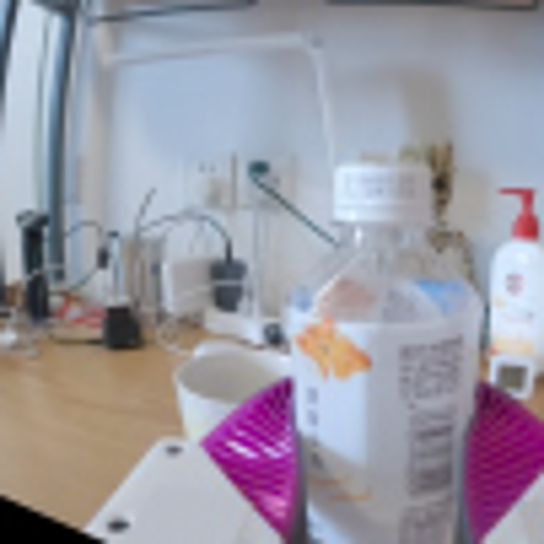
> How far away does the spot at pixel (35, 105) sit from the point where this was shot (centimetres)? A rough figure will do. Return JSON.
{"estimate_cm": 77}
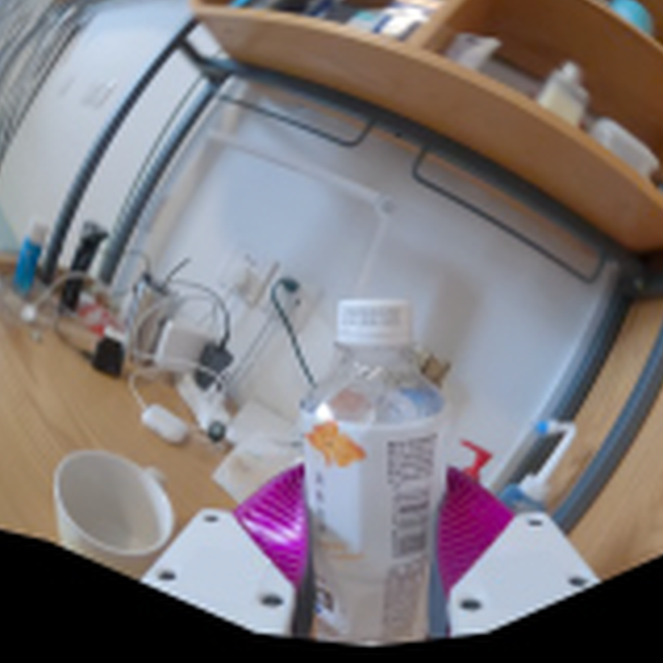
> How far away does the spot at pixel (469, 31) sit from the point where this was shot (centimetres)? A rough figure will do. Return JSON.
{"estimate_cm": 34}
